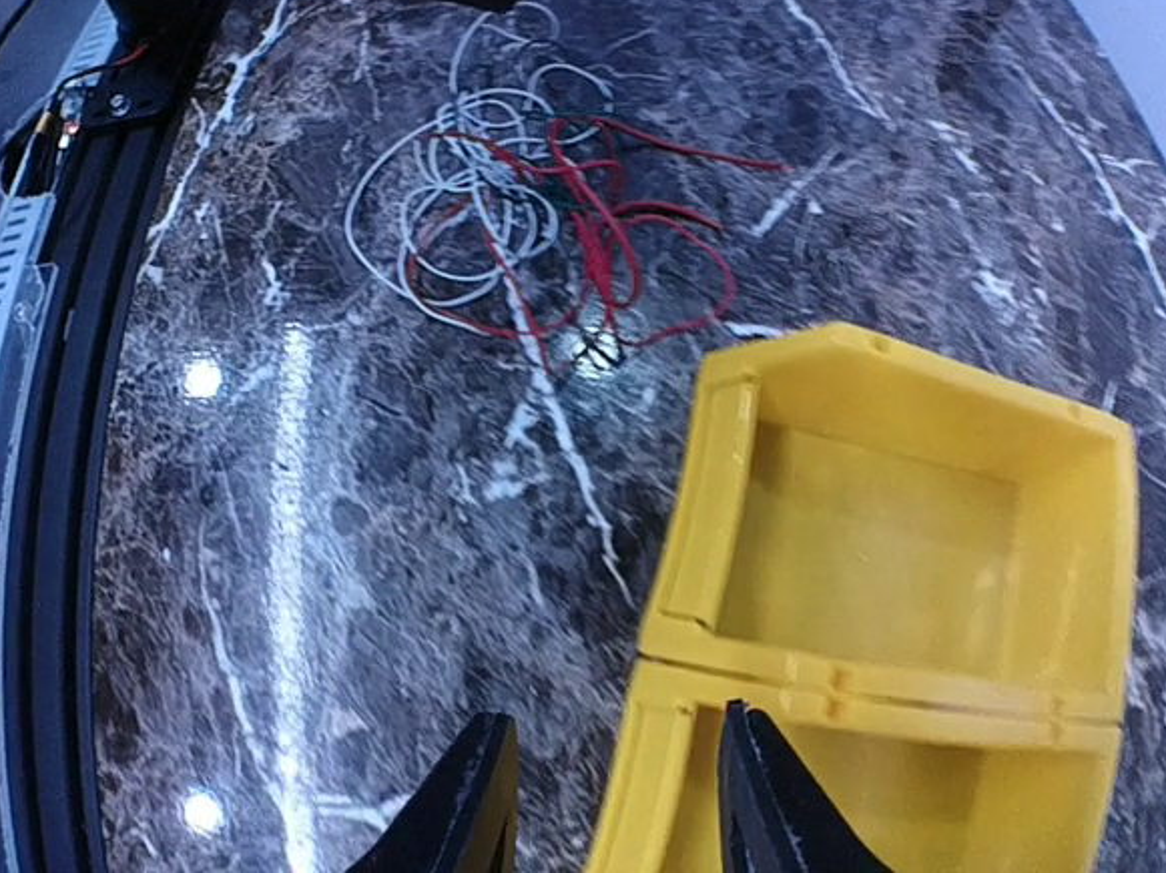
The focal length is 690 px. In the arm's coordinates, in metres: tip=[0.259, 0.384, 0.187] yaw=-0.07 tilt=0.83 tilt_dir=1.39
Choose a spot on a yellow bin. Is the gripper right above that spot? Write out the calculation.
Yellow bin: at (904, 526)
Spot straight below the gripper: (565, 689)
Gap right in the image ~ 0.147 m
Gap up in the image ~ 0.064 m
Image right, in the arm's axes = (cos(yaw), sin(yaw)) = (cos(-0.07), sin(-0.07)) = (0.998, -0.070)
Image up, in the arm's axes = (-sin(yaw), cos(yaw)) = (0.070, 0.998)
Move = gap right * image right + gap up * image up = 0.147 * (0.998, -0.070) + 0.064 * (0.070, 0.998) = (0.151, 0.054) m
Goal = tip + move = (0.259, 0.384) + (0.151, 0.054) = (0.410, 0.438) m
Distance to move = sqrt(0.151**2 + 0.054**2) = 0.160 m
Lined up (within 0.02 m)? 0.160 >= 0.02, so no
